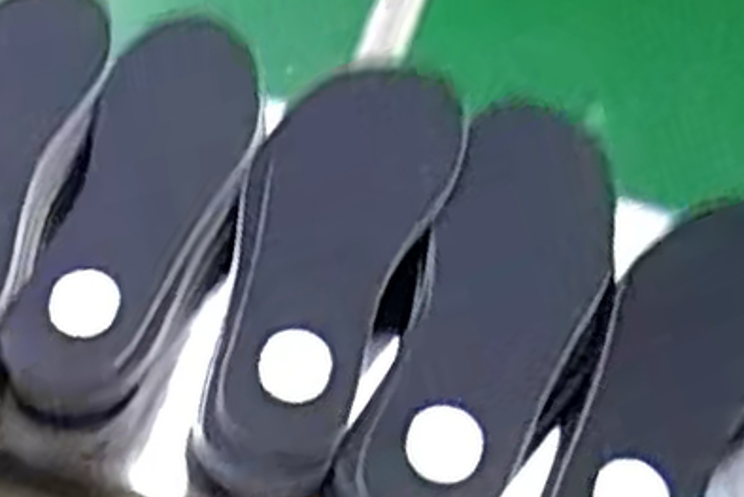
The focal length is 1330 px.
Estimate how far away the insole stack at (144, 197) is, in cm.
58.7
